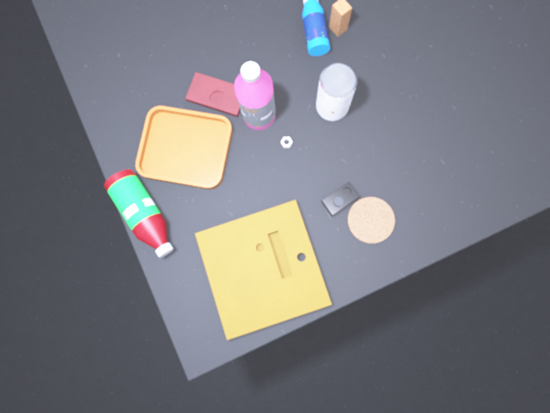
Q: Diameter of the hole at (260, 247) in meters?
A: 0.016 metres.
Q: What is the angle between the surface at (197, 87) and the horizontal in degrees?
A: 0 degrees.
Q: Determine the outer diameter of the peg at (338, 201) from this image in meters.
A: 0.018 metres.
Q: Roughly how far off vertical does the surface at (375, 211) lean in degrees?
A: 90 degrees.
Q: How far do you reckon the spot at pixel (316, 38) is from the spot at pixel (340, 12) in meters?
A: 0.064 metres.
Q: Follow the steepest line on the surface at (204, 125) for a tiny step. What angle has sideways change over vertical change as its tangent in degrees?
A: 90 degrees.
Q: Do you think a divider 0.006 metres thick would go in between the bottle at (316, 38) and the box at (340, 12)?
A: Yes.
